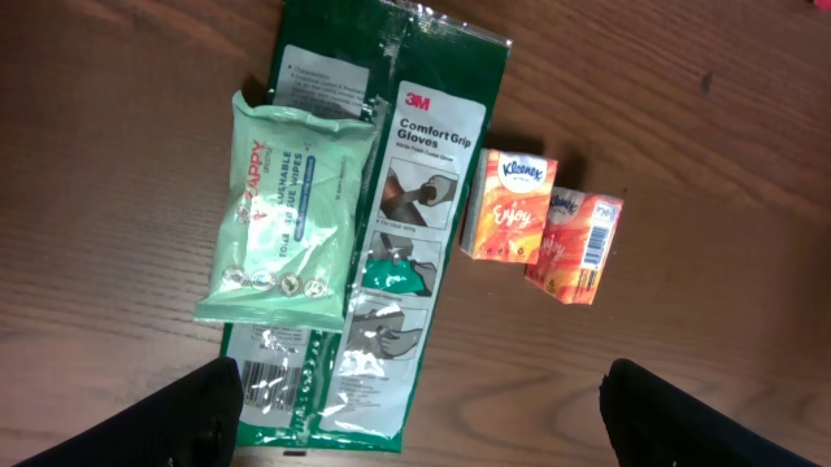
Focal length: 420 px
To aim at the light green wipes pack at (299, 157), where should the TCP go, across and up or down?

Left by 6.4 centimeters, then up by 1.0 centimeters.

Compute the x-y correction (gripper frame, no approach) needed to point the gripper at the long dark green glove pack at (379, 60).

Left by 2.4 centimeters, then up by 5.5 centimeters.

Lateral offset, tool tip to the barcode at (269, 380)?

Left by 9.7 centimeters.

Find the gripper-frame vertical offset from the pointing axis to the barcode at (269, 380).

Down by 13.3 centimeters.

